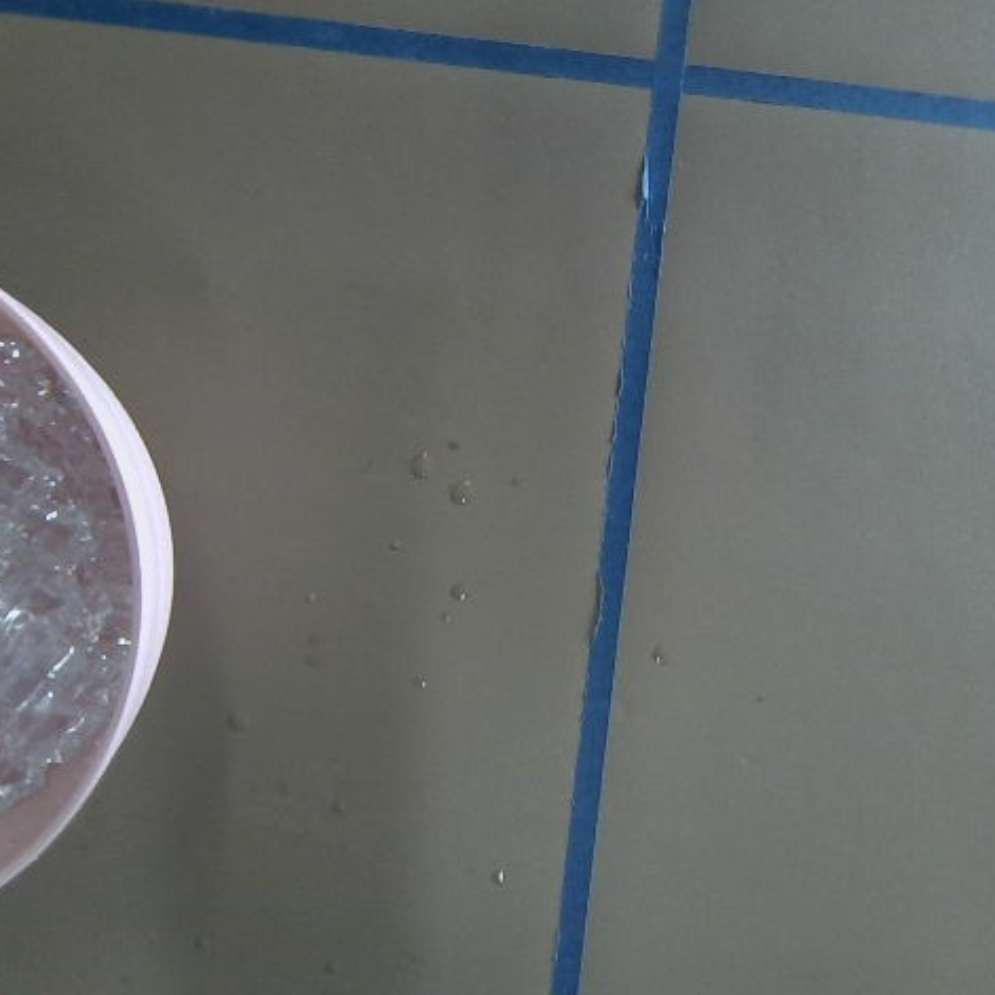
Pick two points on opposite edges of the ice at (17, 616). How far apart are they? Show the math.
Real span ≈ 14.3 cm
Opposite edges: (17, 341), (17, 801)
Span in pixels = 801 − 341 = 460 px
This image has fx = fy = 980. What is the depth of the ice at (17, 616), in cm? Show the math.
Distance from the camera = focal length × real span / span in pixels = 980 × 14.3 / 460 = 30.5 cm
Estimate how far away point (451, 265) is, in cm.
34.9
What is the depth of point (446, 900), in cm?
36.3
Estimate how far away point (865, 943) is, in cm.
36.9
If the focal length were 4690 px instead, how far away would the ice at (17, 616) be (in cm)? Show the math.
Distance from the camera = focal length × real span / span in pixels = 4690 × 14.3 / 460 = 145.8 cm
